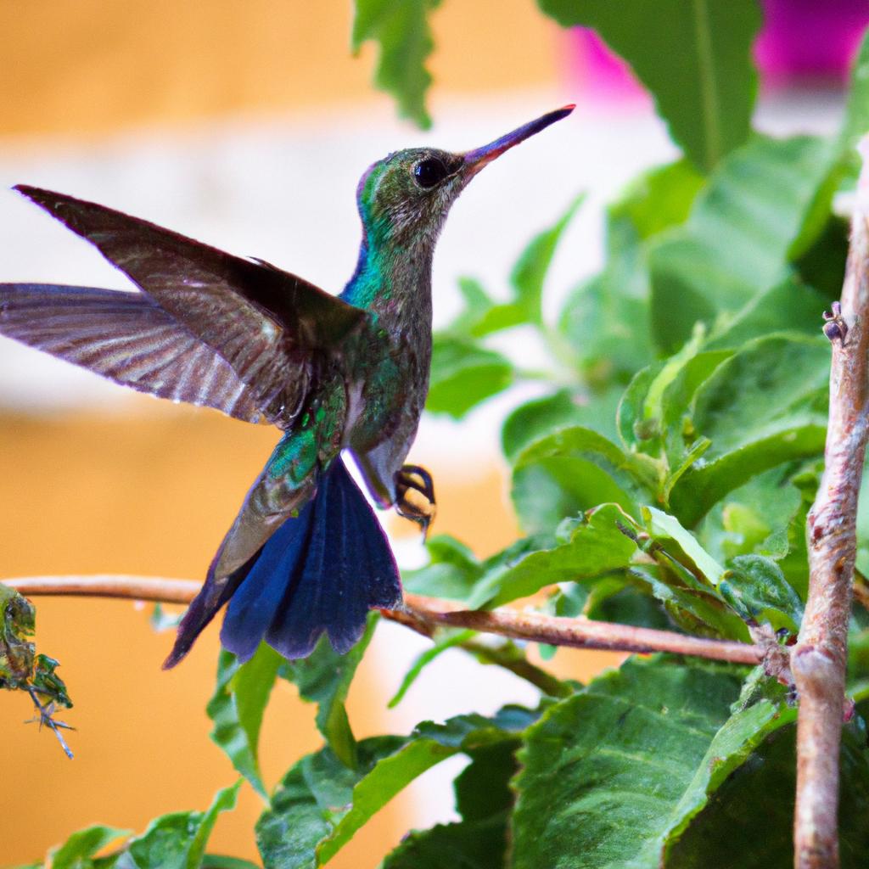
Checking: how far is the green leaf seen at (736, 234) from my camera right now (mm)?

260

